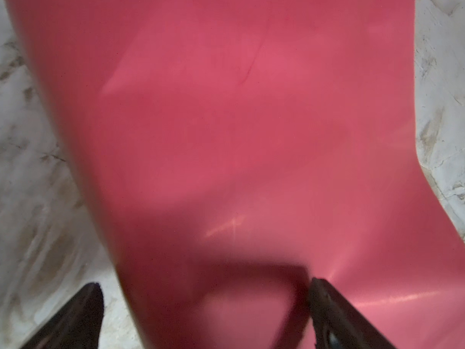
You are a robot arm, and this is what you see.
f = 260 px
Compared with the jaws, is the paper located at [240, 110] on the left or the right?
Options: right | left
right
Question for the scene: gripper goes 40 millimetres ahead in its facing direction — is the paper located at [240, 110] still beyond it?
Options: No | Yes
No
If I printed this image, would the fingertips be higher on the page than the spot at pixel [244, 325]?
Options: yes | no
yes
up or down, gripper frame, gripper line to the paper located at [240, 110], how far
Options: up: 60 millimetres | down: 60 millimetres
up: 60 millimetres
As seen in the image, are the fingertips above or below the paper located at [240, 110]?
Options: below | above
below
